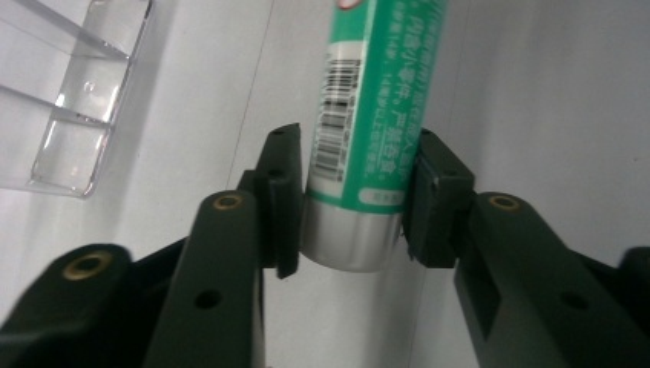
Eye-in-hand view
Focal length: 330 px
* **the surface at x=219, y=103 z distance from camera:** 17 cm
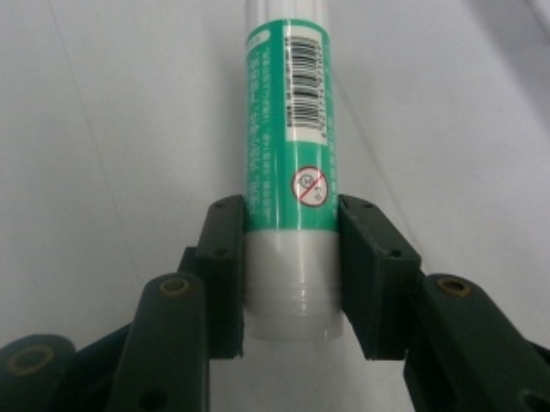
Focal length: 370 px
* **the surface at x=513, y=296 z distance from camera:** 13 cm
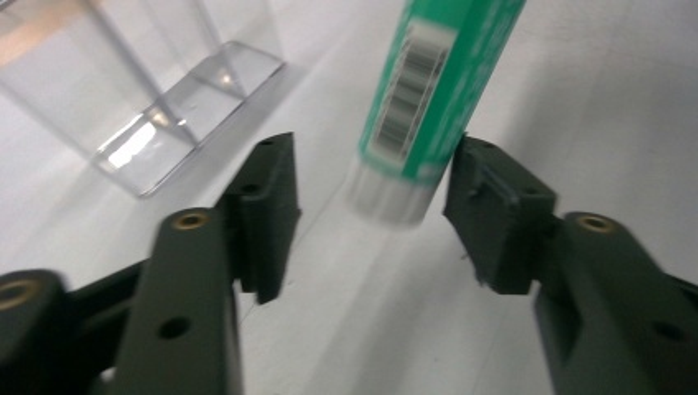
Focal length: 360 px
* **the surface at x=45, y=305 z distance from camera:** 6 cm
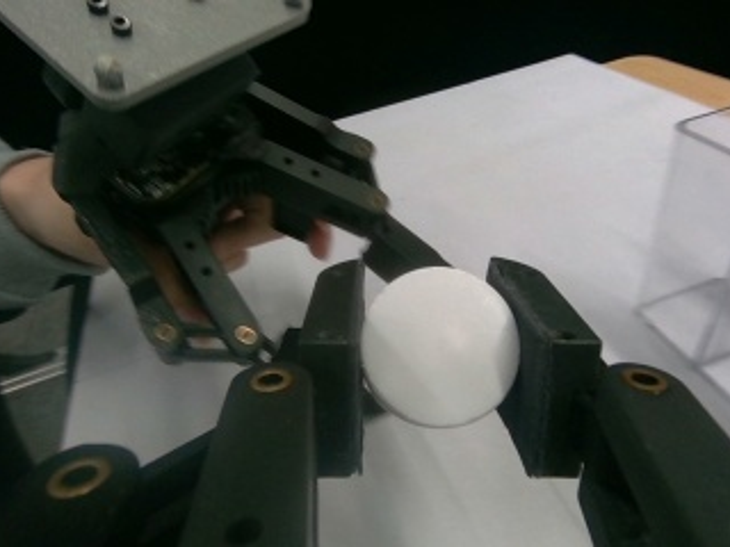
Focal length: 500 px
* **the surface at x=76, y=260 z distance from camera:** 23 cm
